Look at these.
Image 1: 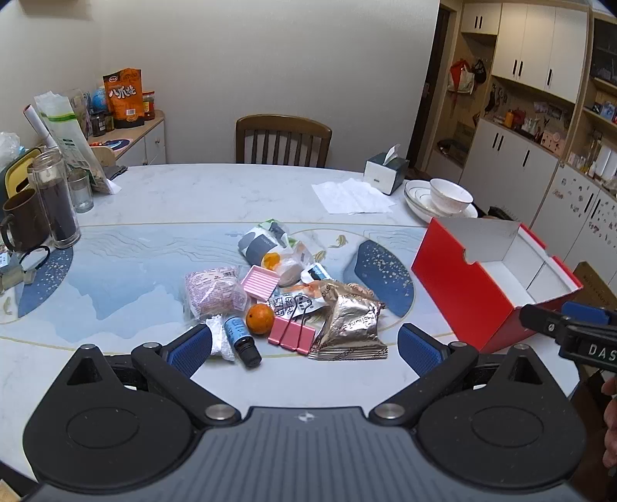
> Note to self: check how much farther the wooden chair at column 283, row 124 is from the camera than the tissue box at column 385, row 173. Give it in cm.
Around 55.4 cm.
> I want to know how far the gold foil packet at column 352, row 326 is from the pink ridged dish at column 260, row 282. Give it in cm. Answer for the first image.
Around 14.0 cm.
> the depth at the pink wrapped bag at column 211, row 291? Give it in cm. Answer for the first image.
Around 33.8 cm.
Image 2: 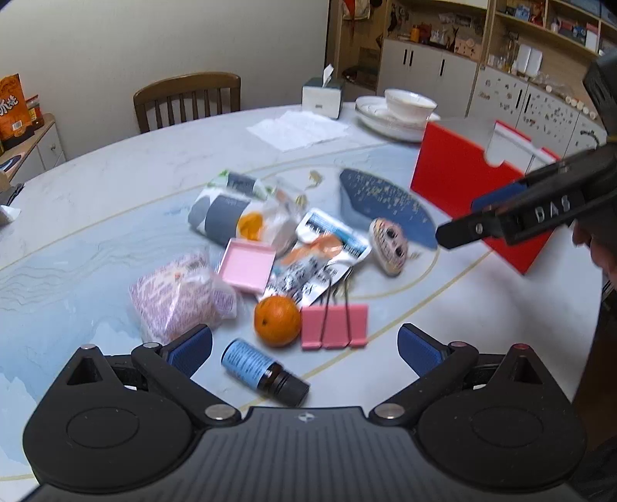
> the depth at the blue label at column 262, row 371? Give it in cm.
Around 17.5 cm.
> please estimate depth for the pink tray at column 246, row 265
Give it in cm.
Around 24.7 cm.
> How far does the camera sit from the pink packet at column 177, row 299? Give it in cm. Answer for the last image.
Around 18.8 cm.
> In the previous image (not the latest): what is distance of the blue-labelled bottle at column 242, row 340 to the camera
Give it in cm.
Around 31.0 cm.
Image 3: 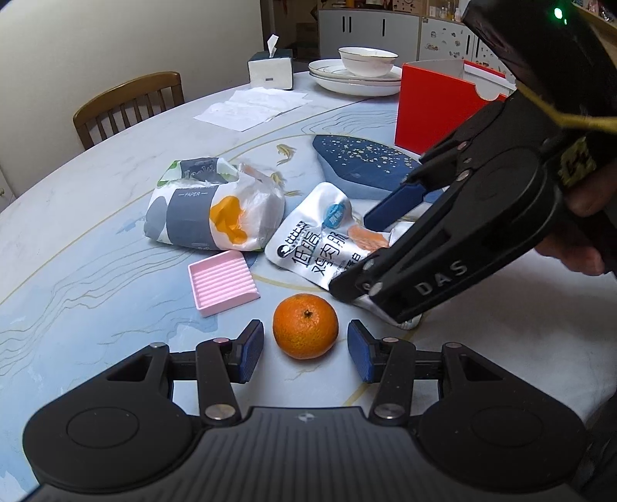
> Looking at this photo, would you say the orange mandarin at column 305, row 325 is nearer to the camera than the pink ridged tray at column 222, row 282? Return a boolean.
True
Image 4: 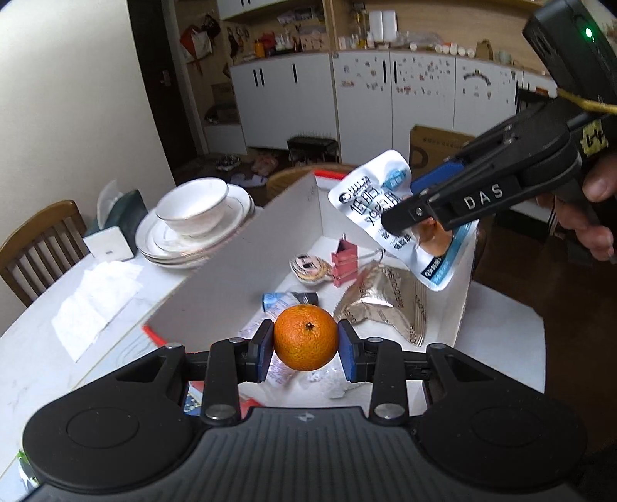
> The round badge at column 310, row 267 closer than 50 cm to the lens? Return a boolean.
True
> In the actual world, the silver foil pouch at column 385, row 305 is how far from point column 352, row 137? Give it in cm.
Around 188.1 cm.
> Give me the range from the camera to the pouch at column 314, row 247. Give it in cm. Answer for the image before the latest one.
Around 19.5 cm.
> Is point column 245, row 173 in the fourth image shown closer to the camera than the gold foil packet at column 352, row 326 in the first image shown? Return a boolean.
False
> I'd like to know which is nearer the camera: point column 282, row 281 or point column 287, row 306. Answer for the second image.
Point column 287, row 306.
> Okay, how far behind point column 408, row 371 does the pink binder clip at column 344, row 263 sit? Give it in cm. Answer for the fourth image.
Around 24.7 cm.
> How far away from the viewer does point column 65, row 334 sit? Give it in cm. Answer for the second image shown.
Around 19.4 cm.
